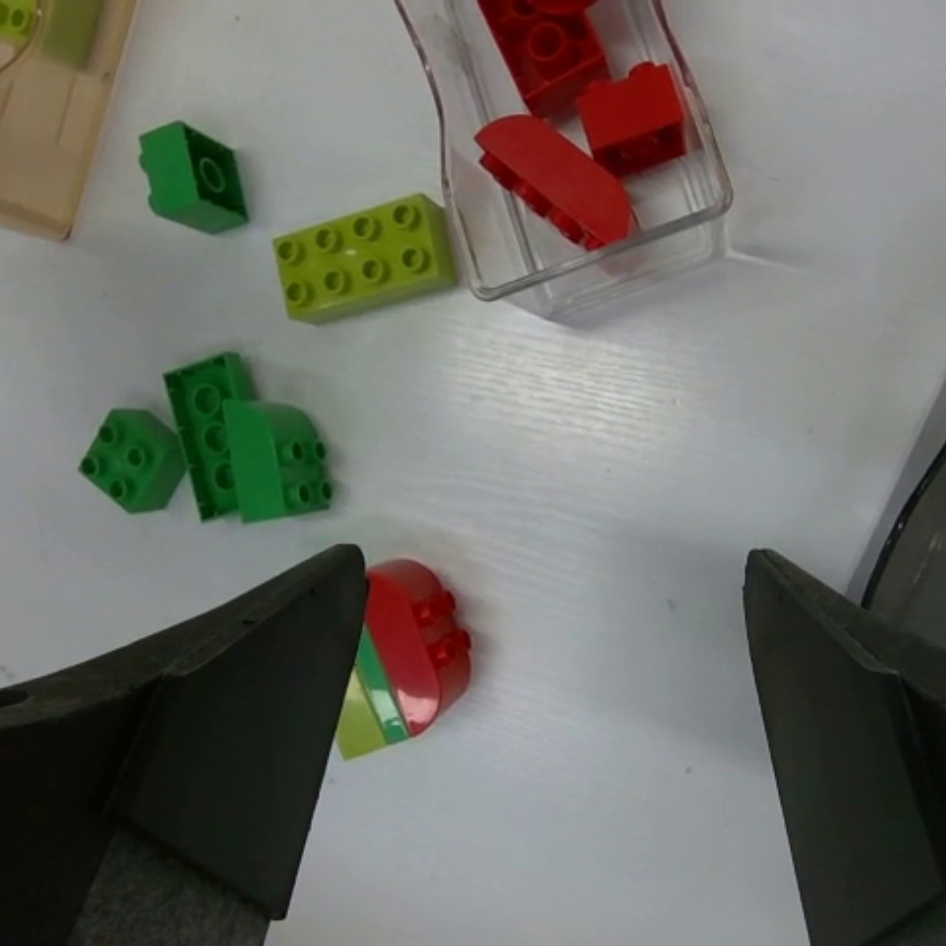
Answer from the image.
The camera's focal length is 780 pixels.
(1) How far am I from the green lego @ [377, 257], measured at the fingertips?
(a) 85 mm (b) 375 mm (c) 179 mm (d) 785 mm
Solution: c
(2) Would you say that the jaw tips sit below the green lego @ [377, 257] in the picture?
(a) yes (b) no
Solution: a
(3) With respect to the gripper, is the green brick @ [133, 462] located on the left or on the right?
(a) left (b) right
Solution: a
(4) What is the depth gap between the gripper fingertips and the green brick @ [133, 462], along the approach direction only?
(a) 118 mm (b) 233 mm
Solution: a
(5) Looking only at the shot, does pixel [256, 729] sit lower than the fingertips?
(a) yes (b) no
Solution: a
